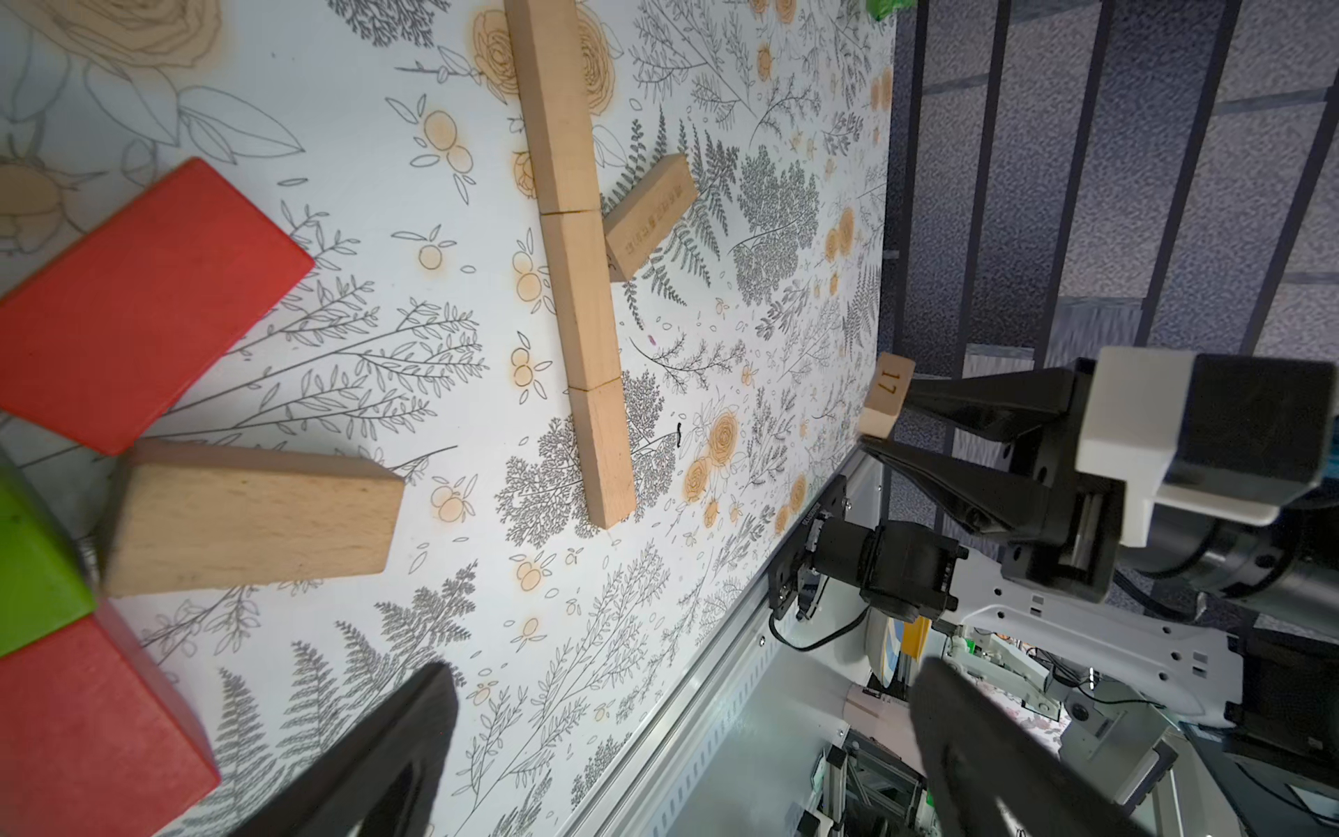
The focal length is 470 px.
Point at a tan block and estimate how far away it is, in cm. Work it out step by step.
Pixel: (657, 201)
Edges: (625, 197), (667, 234)
Span in the image = sqrt((667 - 625)^2 + (234 - 197)^2) = 56 px
Real span ≈ 2.8 cm
Distance from the camera = focal length * real span / span in the image = 470 * 2.8 / 56 = 23.5 cm
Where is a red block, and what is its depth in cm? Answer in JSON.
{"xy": [118, 323], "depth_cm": 9.9}
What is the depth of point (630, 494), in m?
0.263
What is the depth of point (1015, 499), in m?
0.202
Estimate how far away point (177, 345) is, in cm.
10.6
